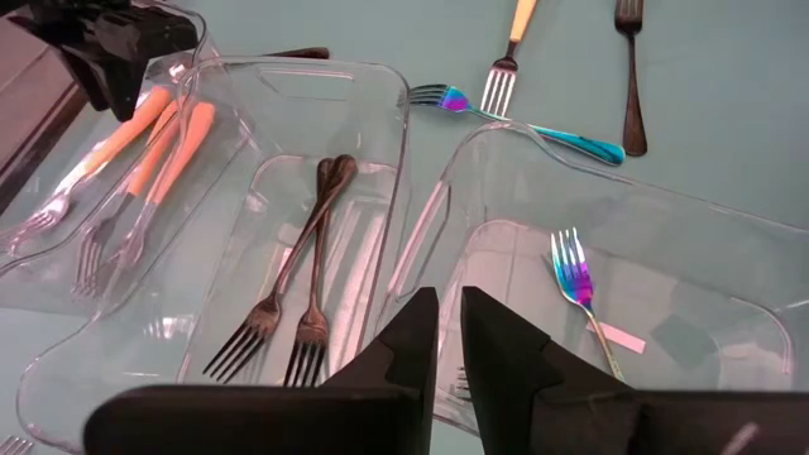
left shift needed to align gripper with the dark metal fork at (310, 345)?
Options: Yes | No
Yes
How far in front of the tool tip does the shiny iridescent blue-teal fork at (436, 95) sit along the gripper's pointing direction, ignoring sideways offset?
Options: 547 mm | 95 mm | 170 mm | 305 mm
305 mm
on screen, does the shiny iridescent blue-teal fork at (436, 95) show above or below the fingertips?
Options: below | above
above
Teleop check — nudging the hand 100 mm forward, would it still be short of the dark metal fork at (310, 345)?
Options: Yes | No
Yes
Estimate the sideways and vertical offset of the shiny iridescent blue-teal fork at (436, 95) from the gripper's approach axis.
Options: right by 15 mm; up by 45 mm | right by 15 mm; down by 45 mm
right by 15 mm; up by 45 mm
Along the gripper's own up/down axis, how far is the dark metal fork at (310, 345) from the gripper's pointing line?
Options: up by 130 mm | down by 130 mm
down by 130 mm
